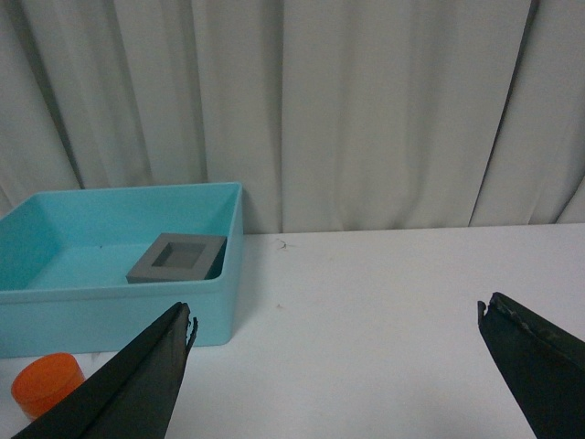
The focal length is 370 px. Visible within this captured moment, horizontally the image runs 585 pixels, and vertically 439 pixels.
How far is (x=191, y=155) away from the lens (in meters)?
0.54

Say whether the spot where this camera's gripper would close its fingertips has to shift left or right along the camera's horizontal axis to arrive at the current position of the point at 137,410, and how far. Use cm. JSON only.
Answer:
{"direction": "left", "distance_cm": 3.9}

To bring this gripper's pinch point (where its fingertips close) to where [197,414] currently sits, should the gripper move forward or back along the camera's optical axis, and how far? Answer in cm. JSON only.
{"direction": "forward", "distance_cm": 24.8}

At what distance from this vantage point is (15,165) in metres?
0.54

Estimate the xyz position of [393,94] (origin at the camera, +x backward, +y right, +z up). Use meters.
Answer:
(-0.493, 0.136, 0.176)

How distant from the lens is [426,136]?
529 millimetres

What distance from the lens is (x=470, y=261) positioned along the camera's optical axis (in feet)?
1.79

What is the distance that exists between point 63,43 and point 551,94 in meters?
0.64

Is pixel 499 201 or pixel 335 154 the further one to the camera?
pixel 499 201

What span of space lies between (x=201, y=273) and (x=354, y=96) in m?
0.30

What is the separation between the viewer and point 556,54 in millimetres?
453

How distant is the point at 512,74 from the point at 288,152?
12.17 inches

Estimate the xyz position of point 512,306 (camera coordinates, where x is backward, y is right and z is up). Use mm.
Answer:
(-90, 54, -21)

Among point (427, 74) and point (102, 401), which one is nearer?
point (102, 401)

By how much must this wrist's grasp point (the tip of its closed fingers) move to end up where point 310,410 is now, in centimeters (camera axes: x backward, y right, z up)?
(-25.0, 0.8, -15.8)

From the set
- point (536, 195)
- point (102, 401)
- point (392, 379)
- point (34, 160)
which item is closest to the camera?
point (102, 401)

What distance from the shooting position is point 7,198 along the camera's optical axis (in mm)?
576

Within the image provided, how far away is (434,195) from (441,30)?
9.49 inches

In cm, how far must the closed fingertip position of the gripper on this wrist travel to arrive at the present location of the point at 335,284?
41.4

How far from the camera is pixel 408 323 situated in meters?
0.44

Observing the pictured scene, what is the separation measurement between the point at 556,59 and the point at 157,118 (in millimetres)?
527

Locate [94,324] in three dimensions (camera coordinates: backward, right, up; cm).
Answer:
(-38.4, -21.1, -10.7)

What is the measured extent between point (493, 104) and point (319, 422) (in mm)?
451

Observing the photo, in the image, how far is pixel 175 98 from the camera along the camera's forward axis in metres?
0.49

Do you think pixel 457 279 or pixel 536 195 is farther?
pixel 536 195

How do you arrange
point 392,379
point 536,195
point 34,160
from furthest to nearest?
point 536,195 → point 34,160 → point 392,379

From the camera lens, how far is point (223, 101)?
488mm
